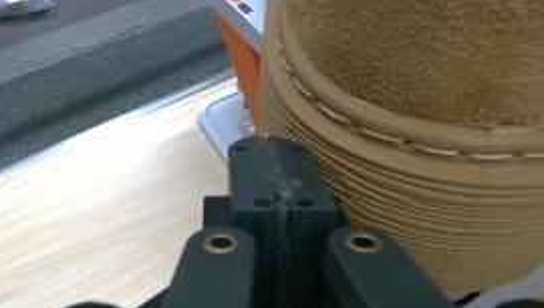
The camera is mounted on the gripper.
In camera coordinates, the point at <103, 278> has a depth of 30 centimetres.
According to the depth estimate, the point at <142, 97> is 135 centimetres from the camera.
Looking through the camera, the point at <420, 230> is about 10 centimetres away.
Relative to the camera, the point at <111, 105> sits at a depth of 133 centimetres.
